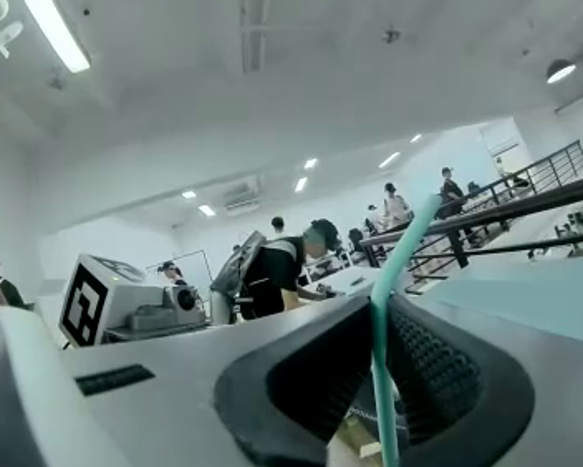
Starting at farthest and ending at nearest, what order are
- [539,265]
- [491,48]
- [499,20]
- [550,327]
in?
[491,48]
[499,20]
[539,265]
[550,327]

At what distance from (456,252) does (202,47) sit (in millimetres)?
3157

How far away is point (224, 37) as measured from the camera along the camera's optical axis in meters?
2.215

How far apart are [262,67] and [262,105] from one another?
1.634 feet

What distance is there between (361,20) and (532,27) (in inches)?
136.73

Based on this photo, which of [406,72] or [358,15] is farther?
[406,72]

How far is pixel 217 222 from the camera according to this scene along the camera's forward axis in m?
6.594

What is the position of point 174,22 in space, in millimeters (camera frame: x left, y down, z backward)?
(1327, -1917, -1969)

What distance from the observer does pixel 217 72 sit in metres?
2.765

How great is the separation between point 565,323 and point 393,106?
3.424 metres

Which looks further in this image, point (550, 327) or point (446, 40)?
point (446, 40)

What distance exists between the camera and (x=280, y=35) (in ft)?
8.194

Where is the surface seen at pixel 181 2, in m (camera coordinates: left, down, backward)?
(1.211, -1.968, -1.755)

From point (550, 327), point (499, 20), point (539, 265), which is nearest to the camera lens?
point (550, 327)

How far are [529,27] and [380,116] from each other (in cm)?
358.0

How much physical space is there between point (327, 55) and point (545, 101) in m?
5.533

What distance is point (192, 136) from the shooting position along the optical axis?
2787 millimetres

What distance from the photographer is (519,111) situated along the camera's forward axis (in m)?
3.233

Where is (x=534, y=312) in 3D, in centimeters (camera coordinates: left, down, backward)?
(-68.5, 29.1, -52.6)

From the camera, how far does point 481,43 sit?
273.3cm

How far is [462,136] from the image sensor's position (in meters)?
4.260

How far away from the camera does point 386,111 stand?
3.010 meters

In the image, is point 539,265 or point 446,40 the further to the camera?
point 446,40
